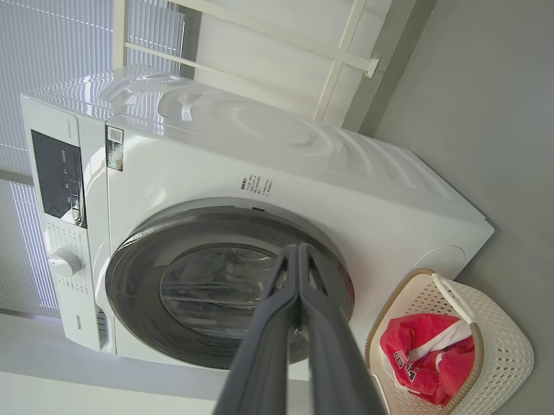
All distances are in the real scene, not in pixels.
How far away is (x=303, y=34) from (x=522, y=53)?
0.90 meters

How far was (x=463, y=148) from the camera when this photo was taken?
705mm

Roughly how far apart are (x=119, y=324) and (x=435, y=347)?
0.66 meters

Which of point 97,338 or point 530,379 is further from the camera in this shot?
point 97,338

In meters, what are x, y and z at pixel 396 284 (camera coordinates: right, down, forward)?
(0.250, 0.162, 0.575)

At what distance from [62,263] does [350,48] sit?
1.34 m

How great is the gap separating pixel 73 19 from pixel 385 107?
1294 millimetres

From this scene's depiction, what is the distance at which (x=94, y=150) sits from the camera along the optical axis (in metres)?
0.44

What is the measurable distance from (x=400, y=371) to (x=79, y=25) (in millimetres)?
1597

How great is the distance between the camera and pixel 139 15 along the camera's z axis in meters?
1.24

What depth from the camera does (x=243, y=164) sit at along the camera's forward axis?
45.6 centimetres

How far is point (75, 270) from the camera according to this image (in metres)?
0.55

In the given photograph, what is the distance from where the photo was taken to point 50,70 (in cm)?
124.2

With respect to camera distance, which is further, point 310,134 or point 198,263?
point 310,134

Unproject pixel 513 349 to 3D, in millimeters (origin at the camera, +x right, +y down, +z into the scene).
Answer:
(344, 205, 373)

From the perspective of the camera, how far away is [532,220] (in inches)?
18.91

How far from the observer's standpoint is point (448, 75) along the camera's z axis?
33.33 inches

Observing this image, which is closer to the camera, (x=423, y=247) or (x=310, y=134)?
(x=423, y=247)

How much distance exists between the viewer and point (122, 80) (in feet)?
2.05

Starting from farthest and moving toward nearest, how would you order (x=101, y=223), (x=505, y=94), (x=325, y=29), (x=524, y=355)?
(x=325, y=29) > (x=505, y=94) > (x=101, y=223) > (x=524, y=355)

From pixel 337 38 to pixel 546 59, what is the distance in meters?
0.91

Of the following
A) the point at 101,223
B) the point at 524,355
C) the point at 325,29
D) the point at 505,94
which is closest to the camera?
the point at 524,355

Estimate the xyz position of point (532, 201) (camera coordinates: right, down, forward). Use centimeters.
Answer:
(46.7, -1.3, 49.0)
